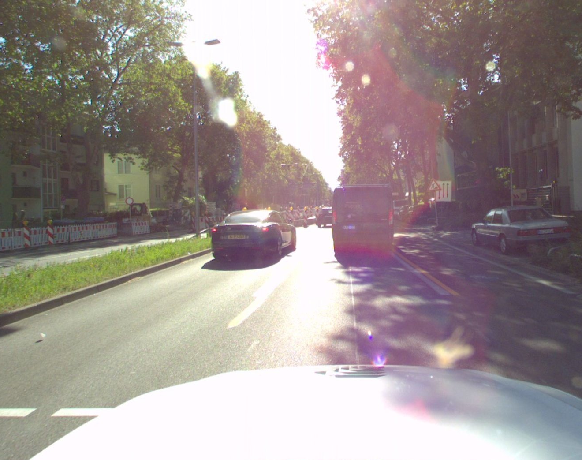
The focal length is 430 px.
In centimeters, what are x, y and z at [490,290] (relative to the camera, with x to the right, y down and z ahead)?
(355, 106, 724)

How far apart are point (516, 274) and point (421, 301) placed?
3.71 m

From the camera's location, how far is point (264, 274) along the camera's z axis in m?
10.1

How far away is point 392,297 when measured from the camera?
6989 millimetres

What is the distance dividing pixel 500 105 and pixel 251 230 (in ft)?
44.1

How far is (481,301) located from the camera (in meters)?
6.50

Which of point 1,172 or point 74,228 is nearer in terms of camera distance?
point 74,228

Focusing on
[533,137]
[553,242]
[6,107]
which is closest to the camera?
[553,242]

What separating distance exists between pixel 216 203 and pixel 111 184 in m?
17.0

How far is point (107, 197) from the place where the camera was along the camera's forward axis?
64.4 m

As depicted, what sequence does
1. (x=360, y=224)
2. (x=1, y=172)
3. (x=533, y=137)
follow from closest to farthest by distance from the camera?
(x=360, y=224) → (x=533, y=137) → (x=1, y=172)

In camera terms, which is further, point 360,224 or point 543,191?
point 543,191

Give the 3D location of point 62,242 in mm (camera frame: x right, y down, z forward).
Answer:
(-12833, 637, 26577)

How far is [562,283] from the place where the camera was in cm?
775

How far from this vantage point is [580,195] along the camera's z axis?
1123 inches

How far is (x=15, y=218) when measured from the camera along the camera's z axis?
4076cm

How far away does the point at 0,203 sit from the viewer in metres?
37.8

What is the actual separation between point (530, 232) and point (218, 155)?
1886 inches

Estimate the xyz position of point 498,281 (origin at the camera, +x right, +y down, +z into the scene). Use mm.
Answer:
(4169, 1019, 8166)

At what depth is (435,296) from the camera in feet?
23.1

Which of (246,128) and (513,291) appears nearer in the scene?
(513,291)

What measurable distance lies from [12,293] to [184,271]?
386 centimetres

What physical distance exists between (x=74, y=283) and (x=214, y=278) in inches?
101
